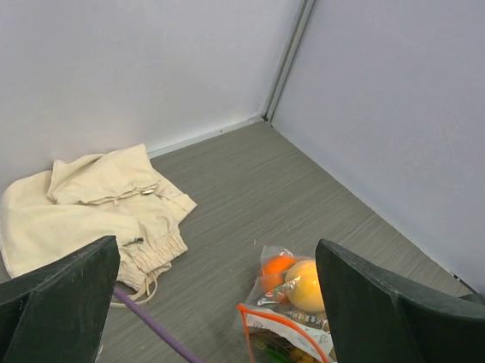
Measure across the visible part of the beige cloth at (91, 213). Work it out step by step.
Physical span ≈ 31.0 cm
Endpoints: (1, 198), (178, 228)
Span in the image = √((178 - 1)² + (228 - 198)²) = 180 px
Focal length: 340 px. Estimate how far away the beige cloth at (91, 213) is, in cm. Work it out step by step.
Depth = focal length · physical span / span in the image = 340 · 31.0 / 180 = 58.6 cm
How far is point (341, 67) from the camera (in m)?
0.81
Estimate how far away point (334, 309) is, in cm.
12.6
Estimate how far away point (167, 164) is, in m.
0.78
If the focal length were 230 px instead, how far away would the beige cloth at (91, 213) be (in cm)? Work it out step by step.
Depth = focal length · physical span / span in the image = 230 · 31.0 / 180 = 39.6 cm
